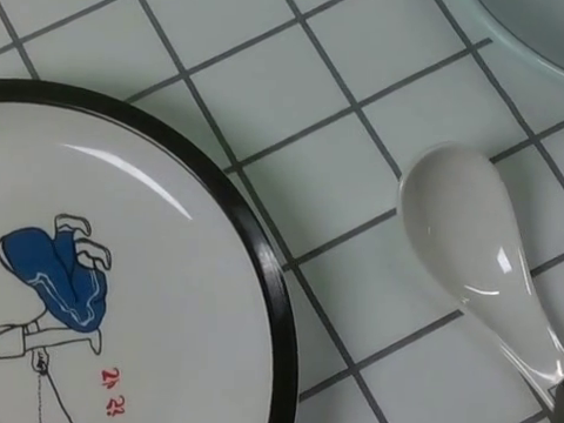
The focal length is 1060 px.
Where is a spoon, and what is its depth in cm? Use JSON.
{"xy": [455, 200], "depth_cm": 34.5}
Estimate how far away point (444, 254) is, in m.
0.345
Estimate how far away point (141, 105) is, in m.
0.373
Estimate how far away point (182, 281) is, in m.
0.344
